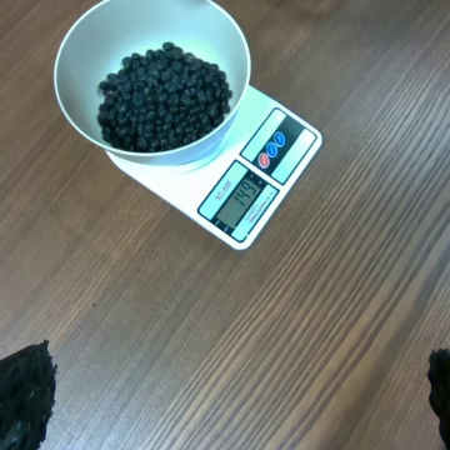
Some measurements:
> How far must the fingertips go to be at the white scale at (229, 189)?
(A) 31.8cm (B) 7.7cm (C) 15.6cm
(A)
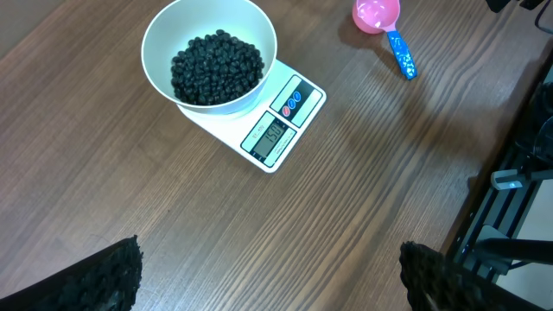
> How far must the fingertips go to be at the scale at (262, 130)?
(A) 48.3cm (B) 31.8cm
(B)
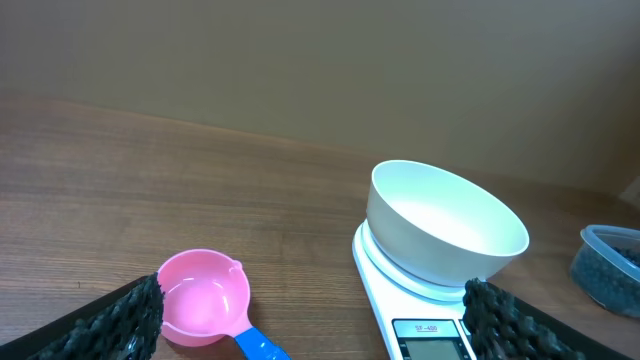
> How far must the fingertips go to be at the bowl at (447, 230)?
(A) 34.1cm (B) 50.5cm (C) 23.1cm (D) 15.6cm
(A)
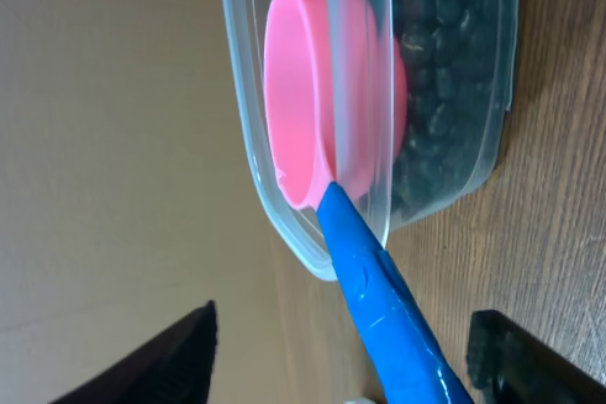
> How far must the fingertips go to be at the scoop handle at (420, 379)?
(A) 1.3cm (B) 2.7cm
(B)
